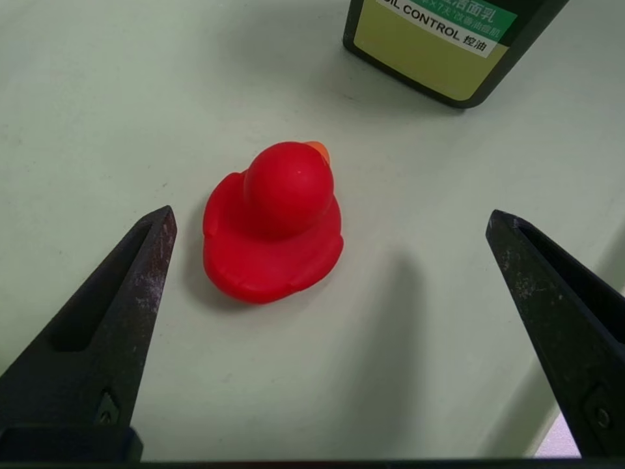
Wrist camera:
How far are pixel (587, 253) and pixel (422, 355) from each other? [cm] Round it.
roughly 8 centimetres
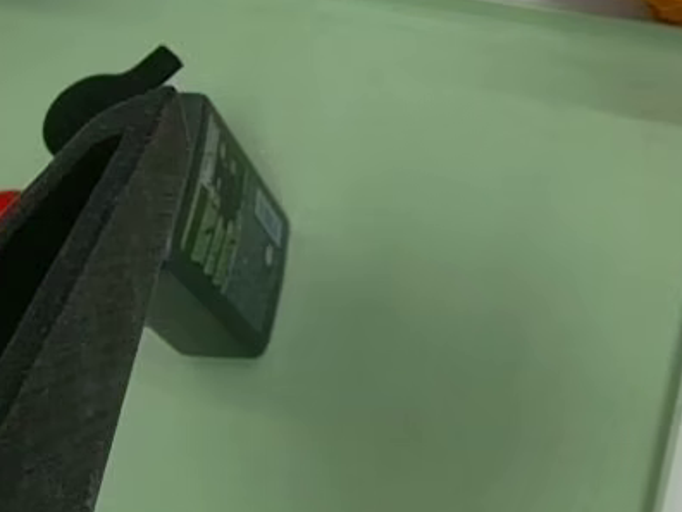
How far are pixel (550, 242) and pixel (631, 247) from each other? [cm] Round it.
roughly 3 centimetres
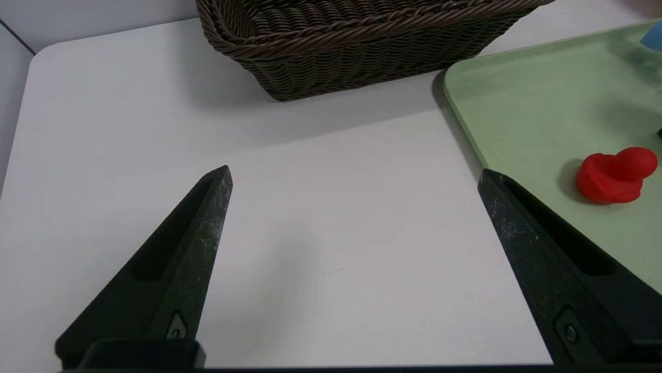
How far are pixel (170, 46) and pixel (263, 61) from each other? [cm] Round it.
roughly 20 centimetres
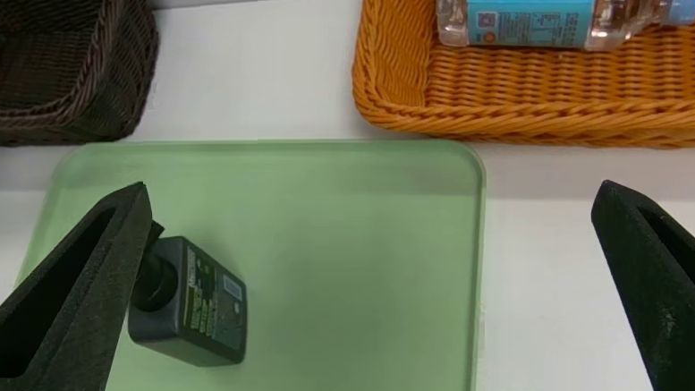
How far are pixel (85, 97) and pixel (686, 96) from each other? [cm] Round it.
roughly 44 centimetres
